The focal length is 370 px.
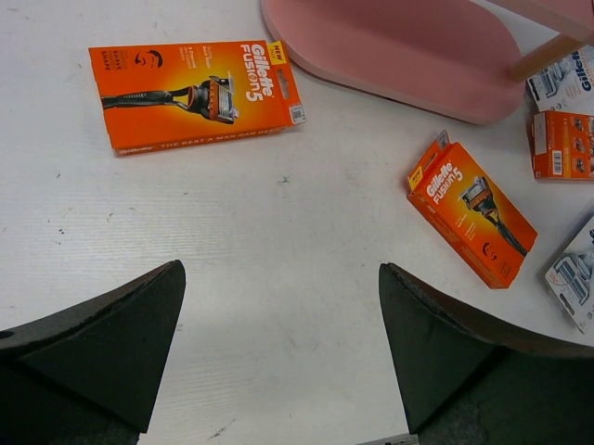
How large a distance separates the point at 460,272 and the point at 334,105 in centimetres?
26.3

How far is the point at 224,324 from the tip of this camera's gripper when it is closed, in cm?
22.9

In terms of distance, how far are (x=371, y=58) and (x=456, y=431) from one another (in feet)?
1.427

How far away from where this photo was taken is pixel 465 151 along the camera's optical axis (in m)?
0.467

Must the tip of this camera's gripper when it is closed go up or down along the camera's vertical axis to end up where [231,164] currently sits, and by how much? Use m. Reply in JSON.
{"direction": "up", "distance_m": 0.082}

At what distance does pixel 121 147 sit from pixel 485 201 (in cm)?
42.6

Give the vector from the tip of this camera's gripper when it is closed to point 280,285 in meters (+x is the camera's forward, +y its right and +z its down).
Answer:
(0.231, -0.010, 0.044)

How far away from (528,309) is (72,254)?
1.807 feet

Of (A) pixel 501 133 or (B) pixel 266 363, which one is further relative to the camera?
(A) pixel 501 133

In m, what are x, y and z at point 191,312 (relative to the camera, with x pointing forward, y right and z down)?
(0.346, -0.098, 0.082)

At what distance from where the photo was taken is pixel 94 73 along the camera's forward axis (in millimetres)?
327

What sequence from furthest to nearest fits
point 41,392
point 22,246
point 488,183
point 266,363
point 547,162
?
1. point 547,162
2. point 488,183
3. point 266,363
4. point 22,246
5. point 41,392

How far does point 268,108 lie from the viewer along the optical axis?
382mm

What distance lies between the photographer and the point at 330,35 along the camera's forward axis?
0.419m

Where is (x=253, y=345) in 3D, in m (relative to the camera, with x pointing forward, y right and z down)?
(0.361, -0.041, 0.117)

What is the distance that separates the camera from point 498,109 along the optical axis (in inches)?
19.52

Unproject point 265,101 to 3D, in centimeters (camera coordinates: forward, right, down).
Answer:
(38.2, -3.1, -13.1)

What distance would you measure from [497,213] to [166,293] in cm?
46.1

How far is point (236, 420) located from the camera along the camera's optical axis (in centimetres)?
34.4

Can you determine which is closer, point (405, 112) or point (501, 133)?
point (405, 112)

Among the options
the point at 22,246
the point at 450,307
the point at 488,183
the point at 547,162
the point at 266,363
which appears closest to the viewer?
the point at 450,307

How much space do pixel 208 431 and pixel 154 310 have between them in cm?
27.2

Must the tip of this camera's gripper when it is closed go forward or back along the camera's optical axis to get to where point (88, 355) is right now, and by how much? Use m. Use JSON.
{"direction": "back", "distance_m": 0.068}

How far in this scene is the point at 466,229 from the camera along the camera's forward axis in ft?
1.467

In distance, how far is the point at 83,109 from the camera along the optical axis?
0.341 m

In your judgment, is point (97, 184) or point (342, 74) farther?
point (342, 74)

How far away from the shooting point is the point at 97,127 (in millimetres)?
343
